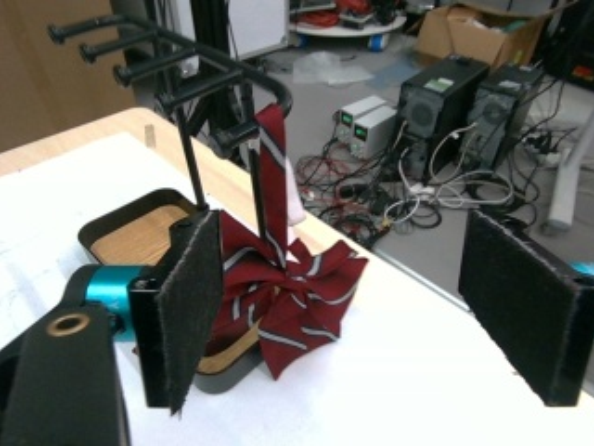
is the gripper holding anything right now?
no, its jaws are open and empty
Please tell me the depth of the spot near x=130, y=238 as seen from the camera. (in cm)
roughly 37.3 centimeters
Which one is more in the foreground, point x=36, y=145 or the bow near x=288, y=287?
the bow near x=288, y=287
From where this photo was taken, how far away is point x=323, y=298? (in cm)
roughly 25.0 centimeters
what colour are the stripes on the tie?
the stripes are a light grey or silver.
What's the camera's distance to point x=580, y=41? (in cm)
roughly 227.0 centimeters
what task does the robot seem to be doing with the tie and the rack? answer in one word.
hanging
